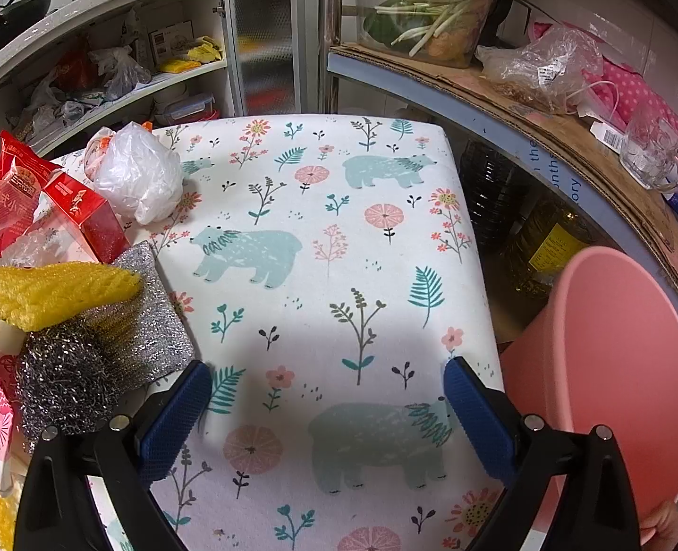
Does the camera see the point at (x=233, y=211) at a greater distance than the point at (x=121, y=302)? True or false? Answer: True
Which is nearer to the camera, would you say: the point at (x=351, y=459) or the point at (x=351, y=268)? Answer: The point at (x=351, y=459)
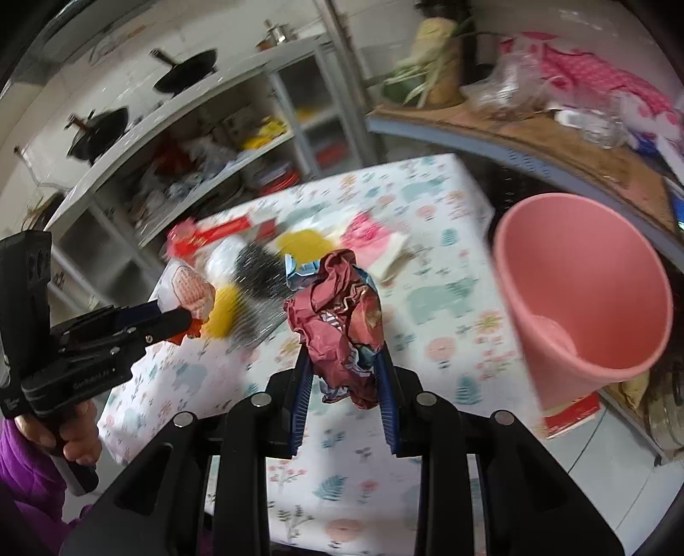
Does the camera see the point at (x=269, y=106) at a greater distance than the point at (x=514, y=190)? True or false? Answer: True
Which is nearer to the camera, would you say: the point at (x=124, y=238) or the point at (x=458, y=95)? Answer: The point at (x=458, y=95)
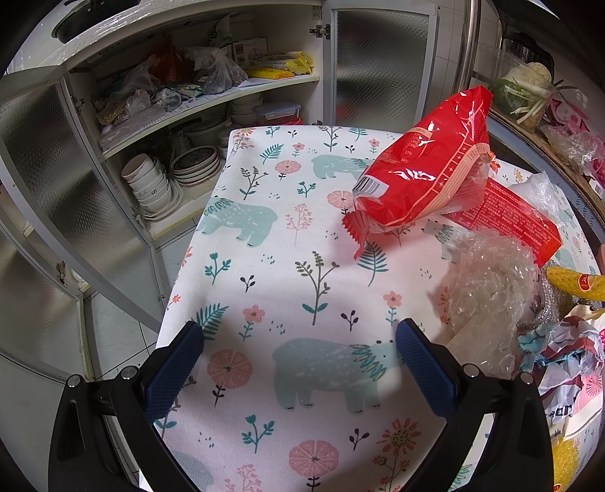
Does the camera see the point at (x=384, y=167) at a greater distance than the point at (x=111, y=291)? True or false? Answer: False
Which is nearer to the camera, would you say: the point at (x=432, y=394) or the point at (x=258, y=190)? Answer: The point at (x=432, y=394)
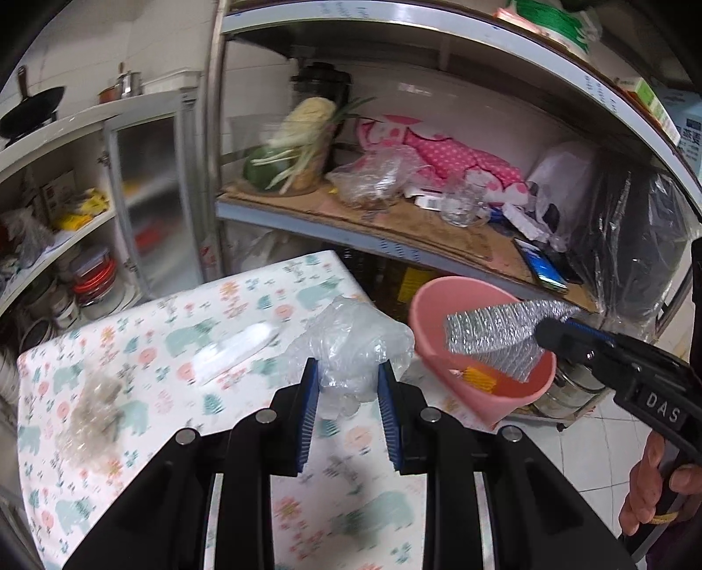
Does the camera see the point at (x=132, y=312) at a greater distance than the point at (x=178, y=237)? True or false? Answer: False
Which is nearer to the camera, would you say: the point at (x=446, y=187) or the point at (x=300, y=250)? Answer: The point at (x=446, y=187)
